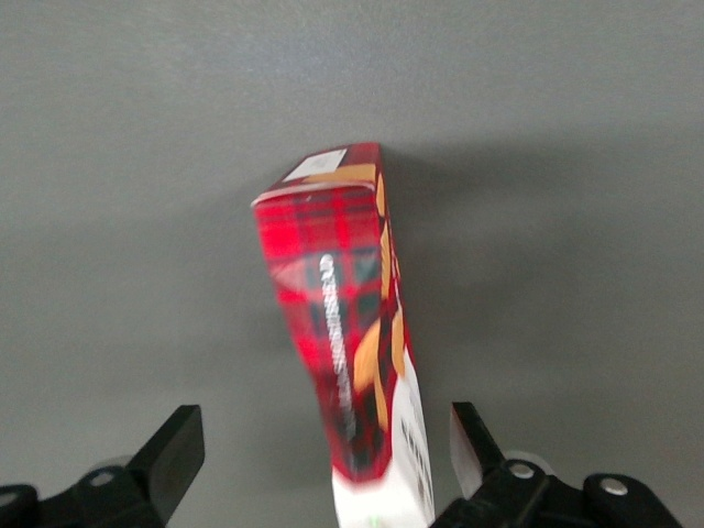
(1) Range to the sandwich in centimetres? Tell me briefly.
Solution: I don't see a sandwich.
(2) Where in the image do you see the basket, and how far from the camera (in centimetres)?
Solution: I'd need a view that shows the basket, and this one doesn't.
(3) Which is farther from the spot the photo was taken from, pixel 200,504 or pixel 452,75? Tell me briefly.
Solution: That's pixel 200,504.
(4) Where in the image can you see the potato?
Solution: I can't answer that: there isn't a potato in the photo.
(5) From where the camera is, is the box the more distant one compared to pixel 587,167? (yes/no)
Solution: No.
